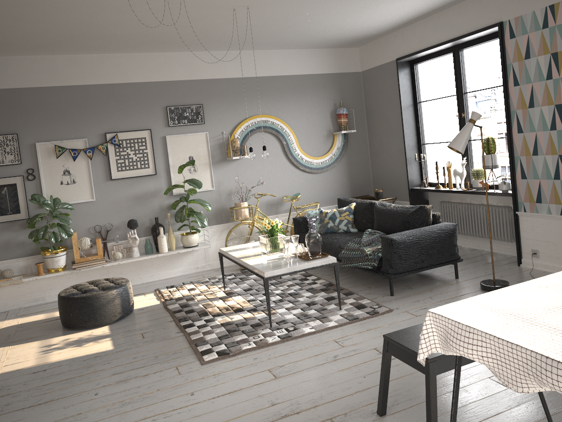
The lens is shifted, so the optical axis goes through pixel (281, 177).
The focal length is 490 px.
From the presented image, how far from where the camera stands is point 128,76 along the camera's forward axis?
20.7 ft

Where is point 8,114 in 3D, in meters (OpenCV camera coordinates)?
(-3.25, -0.75, 5.79)

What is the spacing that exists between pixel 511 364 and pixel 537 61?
3.99 metres

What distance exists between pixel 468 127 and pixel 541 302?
274cm

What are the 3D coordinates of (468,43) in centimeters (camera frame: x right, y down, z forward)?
(227, -161, 585)

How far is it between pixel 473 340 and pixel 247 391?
5.93 ft

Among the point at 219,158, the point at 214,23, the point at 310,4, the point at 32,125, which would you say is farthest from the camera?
the point at 219,158

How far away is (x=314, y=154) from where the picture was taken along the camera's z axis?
7.38 m

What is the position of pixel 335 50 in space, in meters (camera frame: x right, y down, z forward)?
(0.84, -1.96, 7.50)

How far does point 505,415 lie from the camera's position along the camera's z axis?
261 cm

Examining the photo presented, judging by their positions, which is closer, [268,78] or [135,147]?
[135,147]

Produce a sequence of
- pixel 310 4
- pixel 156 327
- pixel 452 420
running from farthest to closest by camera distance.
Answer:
pixel 310 4 > pixel 156 327 > pixel 452 420

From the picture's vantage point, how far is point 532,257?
16.7 ft

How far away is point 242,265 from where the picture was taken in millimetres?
4718

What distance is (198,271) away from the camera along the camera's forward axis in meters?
6.68

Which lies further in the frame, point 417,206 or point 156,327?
point 417,206

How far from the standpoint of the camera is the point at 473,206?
6.11 meters

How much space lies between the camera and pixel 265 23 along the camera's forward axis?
18.3ft

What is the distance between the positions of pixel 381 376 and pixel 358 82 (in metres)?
5.63

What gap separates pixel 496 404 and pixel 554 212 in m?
2.79

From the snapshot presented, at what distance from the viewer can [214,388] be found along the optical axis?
10.7 feet

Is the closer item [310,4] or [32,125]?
[310,4]

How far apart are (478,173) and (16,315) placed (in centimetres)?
563
